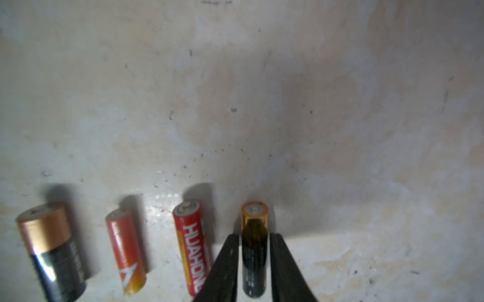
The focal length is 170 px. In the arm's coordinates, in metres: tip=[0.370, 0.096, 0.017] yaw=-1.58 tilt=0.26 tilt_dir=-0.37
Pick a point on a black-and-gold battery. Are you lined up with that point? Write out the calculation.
Black-and-gold battery: pixel (254, 251)
Where the gripper would land: (254, 246)
Error right in the image ≈ -0.002 m
Error up in the image ≈ 0.005 m, ignoring height (the point only appears below the landing spot because of the viewpoint)
Image right, in the arm's axes = (cos(yaw), sin(yaw)) = (cos(-1.58), sin(-1.58)) = (-0.009, -1.000)
Image up, in the arm's axes = (-sin(yaw), cos(yaw)) = (1.000, -0.009)
Move = error right · image right + error up · image up = -0.002 · (-0.009, -1.000) + 0.005 · (1.000, -0.009) = (0.005, 0.002) m
New position = tip + move = (0.370, 0.096) + (0.005, 0.002) = (0.375, 0.098) m
Length of the move = √(0.005² + 0.002²) = 0.005 m
Lined up (within 0.02 m)? 0.005 < 0.02, so yes
